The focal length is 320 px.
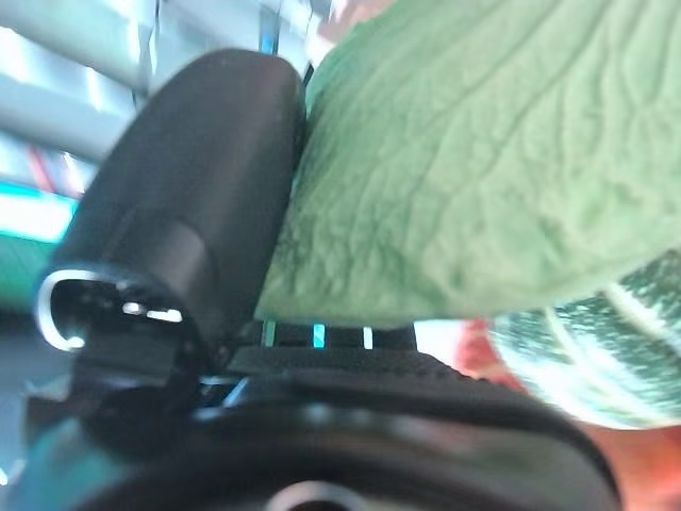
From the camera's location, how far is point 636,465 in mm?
266

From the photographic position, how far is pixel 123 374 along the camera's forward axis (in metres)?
0.05

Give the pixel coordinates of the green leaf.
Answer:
(479,161)
